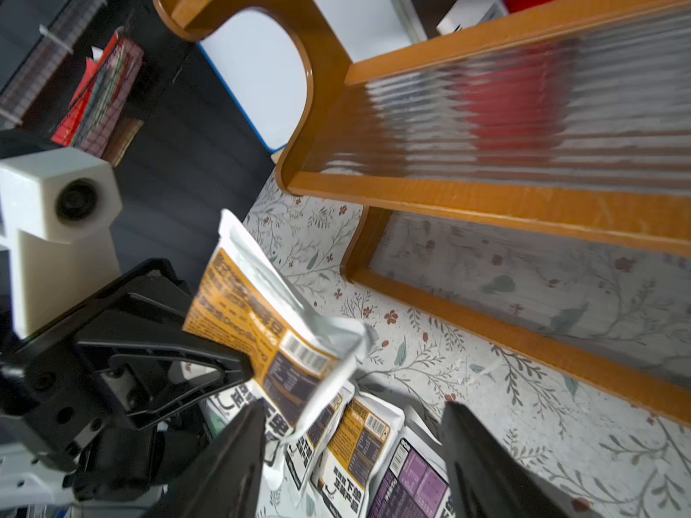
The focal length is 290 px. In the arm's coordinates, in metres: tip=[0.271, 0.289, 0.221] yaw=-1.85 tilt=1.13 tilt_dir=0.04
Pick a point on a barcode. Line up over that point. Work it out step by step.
Barcode: pixel (307, 354)
Spot straight below the gripper: (498, 441)
Gap right in the picture ≈ -0.023 m
Gap up in the picture ≈ 0.023 m
Picture right, in the arm's axes = (cos(yaw), sin(yaw)) = (cos(-1.85), sin(-1.85)) = (-0.276, -0.961)
Picture up, in the arm's axes = (-sin(yaw), cos(yaw)) = (0.961, -0.276)
Move = gap right × picture right + gap up × picture up = -0.023 × (-0.276, -0.961) + 0.023 × (0.961, -0.276) = (0.028, 0.016) m
Goal = tip + move = (0.271, 0.289) + (0.028, 0.016) = (0.299, 0.305) m
Distance to move = √(0.028² + 0.016²) = 0.032 m
Lined up already (within 0.02 m)? 0.032 ≥ 0.02, so no
